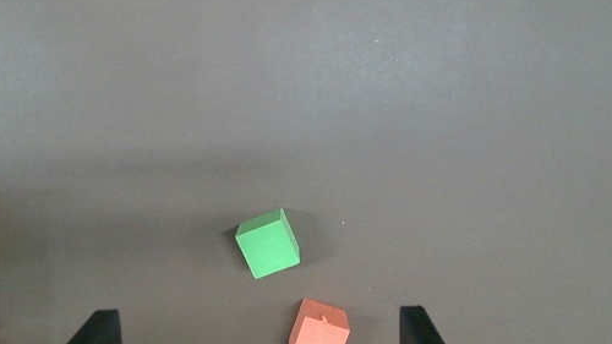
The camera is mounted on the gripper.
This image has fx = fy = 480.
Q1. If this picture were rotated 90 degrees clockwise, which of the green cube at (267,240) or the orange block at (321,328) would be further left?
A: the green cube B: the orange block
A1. B

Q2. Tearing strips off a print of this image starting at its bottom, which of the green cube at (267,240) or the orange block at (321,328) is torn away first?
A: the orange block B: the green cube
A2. A

